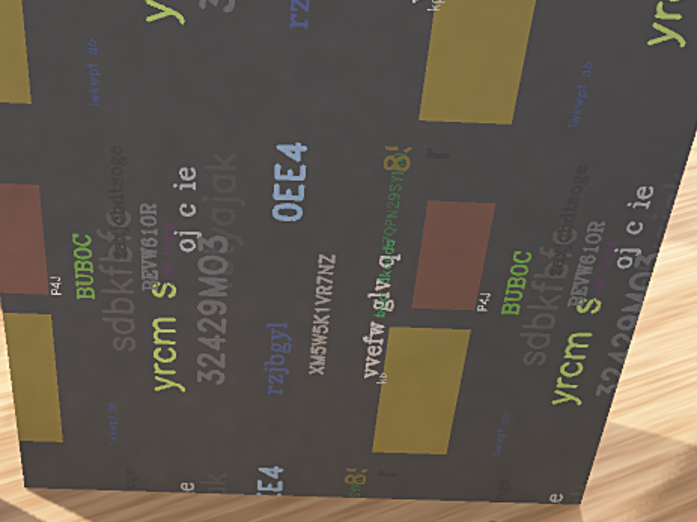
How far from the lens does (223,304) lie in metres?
0.354

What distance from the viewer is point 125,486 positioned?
406 mm

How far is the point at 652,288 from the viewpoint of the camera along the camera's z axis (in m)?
0.540

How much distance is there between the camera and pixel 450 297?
0.357 metres

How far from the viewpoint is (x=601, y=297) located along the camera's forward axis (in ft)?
1.182

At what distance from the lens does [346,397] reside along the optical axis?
1.256 ft

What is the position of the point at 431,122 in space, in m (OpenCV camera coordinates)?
(0.024, -0.041, 0.316)

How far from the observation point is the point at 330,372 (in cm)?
37.5

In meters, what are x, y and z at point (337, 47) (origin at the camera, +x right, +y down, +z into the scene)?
(-0.003, -0.060, 0.299)

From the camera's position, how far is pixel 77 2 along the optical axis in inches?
11.27

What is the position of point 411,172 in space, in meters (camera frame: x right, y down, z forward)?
(0.019, -0.027, 0.326)

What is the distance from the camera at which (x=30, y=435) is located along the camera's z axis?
0.387 meters
